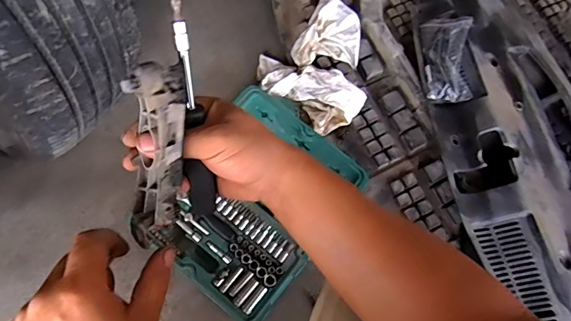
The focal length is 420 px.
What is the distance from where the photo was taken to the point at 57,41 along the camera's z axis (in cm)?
40.9

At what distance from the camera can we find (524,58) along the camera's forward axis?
2.869 feet

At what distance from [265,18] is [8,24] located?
0.578 meters

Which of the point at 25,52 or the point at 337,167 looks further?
the point at 337,167

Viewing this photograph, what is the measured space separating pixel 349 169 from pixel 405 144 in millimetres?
134

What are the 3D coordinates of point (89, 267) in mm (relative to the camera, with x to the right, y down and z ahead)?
(-122, 66, 255)

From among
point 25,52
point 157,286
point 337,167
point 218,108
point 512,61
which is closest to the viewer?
point 157,286

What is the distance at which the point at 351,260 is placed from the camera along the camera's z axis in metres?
0.332

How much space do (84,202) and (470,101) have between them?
2.397ft

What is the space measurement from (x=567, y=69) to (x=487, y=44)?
0.214m

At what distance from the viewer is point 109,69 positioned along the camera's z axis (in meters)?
0.502

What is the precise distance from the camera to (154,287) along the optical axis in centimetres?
28.5

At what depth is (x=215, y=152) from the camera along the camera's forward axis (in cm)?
31.3

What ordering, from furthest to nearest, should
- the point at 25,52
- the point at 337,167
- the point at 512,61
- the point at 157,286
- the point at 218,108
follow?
1. the point at 512,61
2. the point at 337,167
3. the point at 25,52
4. the point at 218,108
5. the point at 157,286

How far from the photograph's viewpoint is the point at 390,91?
2.844 ft

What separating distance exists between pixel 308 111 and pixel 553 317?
54.5 cm

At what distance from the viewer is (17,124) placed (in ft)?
1.480

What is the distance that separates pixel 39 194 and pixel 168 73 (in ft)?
1.851

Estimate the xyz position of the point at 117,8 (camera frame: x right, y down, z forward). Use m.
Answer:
(-0.184, -0.165, 0.460)

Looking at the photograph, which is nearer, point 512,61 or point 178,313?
point 178,313

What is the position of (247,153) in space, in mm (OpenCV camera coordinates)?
(-29, -5, 319)

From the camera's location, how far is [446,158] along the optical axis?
2.534 feet

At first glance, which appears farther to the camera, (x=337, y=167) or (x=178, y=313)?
(x=337, y=167)
